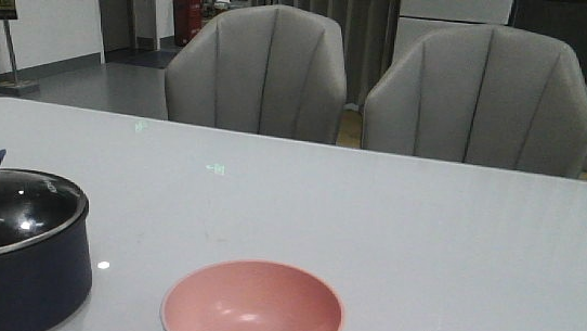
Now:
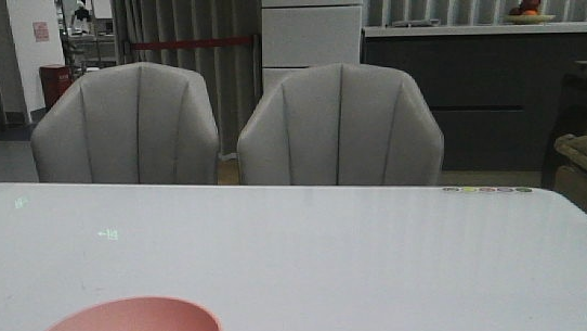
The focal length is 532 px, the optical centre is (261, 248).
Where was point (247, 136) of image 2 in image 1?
[377, 95]
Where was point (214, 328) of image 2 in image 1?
[336, 304]
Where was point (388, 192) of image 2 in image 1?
[526, 180]
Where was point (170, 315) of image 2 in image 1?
[291, 283]
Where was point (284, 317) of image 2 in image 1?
[399, 301]
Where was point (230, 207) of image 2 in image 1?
[352, 173]
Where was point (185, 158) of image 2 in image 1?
[309, 111]
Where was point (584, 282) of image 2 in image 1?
out of view
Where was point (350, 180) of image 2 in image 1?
[479, 155]
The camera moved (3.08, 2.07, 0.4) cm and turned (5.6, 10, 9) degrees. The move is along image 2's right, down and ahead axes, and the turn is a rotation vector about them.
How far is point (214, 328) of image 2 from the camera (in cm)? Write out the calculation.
Same point in image 1: (336, 304)
Lens distortion: small
With the camera's turn undone = (336, 304) rotated by (-5.6, -10, -9) degrees = (255, 351)
Disparity in x = 255 − 214 = 41 px
Pixels from centre = 255 − 261 = -6 px
Depth = (focal length × move right − pixels from centre × move ahead) / disparity = (532 × 3.08 − (-6) × 0.4) / 41 = (1638.56 − (-2.4)) / 41 = 1640.96 / 41 = 40.0 cm
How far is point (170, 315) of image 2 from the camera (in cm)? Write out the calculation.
Same point in image 1: (291, 283)
Lens distortion: small
With the camera's turn undone = (291, 283) rotated by (-5.6, -10, -9) degrees = (207, 338)
Disparity in x = 207 − 170 = 37 px
Pixels from centre = 207 − 261 = -54 px
Depth = (focal length × move right − pixels from centre × move ahead) / disparity = (532 × 3.08 − (-54) × 0.4) / 37 = (1638.56 − (-21.6)) / 37 = 1660.16 / 37 = 44.9 cm
